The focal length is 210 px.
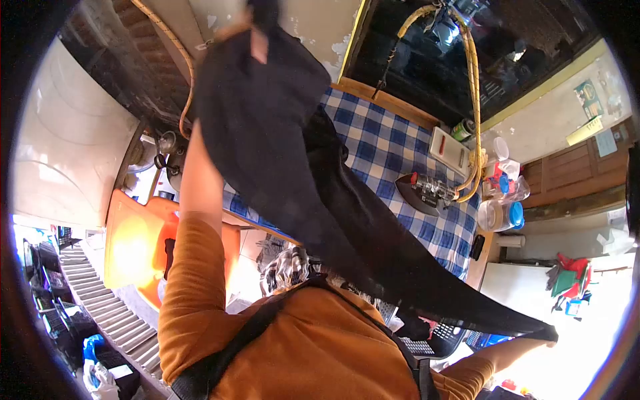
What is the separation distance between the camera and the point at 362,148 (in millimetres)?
659

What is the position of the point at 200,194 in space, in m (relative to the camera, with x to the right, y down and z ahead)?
(-0.189, 0.001, 0.261)

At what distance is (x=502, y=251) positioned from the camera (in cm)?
145.8

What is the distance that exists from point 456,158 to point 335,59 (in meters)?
0.587

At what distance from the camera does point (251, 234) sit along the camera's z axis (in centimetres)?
126.2

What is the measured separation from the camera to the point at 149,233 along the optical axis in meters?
0.626

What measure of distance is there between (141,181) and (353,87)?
1.647 m

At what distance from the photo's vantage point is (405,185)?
66.0 centimetres

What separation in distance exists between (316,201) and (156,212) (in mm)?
673

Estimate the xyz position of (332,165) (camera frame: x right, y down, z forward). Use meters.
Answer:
(0.011, -0.081, 0.593)

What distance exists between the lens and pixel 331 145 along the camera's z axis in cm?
60.4

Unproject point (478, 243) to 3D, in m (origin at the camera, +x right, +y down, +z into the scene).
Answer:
(0.623, 0.207, 0.673)

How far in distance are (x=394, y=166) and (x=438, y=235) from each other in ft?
0.968

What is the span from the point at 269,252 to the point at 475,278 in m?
1.142

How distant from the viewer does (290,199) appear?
561 mm

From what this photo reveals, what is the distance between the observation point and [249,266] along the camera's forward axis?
1.106 metres

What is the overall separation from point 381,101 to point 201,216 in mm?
711

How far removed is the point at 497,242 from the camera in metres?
1.509
